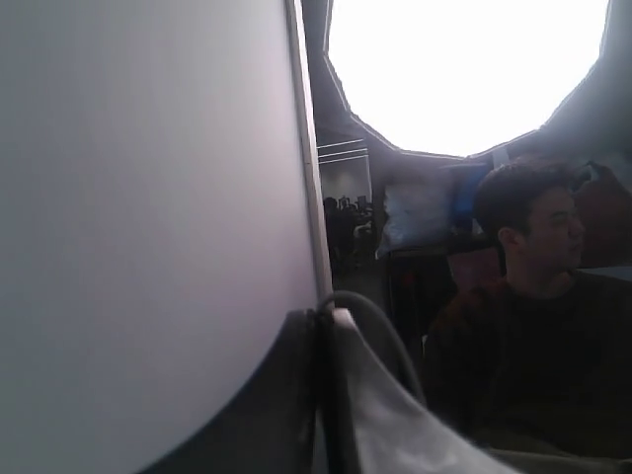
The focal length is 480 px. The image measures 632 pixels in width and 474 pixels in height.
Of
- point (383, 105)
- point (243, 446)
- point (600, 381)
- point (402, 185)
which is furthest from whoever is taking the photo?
point (402, 185)

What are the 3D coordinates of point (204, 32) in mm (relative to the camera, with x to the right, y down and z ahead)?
(-217, -363, 972)

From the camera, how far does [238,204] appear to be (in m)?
1.032

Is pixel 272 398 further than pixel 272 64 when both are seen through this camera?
No

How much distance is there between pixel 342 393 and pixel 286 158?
123.2cm

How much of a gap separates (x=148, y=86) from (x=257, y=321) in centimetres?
53.7

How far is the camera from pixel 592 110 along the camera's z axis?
3.448 meters

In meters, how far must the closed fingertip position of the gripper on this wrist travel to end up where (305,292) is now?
1.229

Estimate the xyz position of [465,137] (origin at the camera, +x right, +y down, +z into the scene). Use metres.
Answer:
(0.516, -0.262, 1.660)

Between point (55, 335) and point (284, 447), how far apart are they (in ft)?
2.074

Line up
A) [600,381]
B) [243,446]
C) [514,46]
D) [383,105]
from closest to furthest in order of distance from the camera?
[243,446] < [600,381] < [514,46] < [383,105]

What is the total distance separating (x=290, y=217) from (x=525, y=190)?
0.582m

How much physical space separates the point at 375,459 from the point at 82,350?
0.665 metres

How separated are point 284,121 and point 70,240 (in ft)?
2.549

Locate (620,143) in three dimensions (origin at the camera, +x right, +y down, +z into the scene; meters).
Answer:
(2.190, -0.508, 3.507)

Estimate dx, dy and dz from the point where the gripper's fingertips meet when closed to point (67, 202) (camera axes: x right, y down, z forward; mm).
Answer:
(-318, -47, 510)

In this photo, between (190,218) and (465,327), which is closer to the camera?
(190,218)

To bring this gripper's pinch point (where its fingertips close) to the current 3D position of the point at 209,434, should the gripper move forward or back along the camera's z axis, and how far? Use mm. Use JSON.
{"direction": "back", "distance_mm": 53}

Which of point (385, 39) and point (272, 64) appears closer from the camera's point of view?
point (272, 64)

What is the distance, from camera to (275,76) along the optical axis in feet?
4.188

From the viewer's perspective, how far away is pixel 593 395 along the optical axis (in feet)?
3.500

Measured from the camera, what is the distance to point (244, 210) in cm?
105.2

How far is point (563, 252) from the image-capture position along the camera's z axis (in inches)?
46.10

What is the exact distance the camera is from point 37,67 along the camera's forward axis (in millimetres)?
604

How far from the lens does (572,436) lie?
101.2cm

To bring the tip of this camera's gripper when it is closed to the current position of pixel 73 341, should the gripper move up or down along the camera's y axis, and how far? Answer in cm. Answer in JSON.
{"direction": "down", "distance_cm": 12.8}

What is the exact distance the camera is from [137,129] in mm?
761
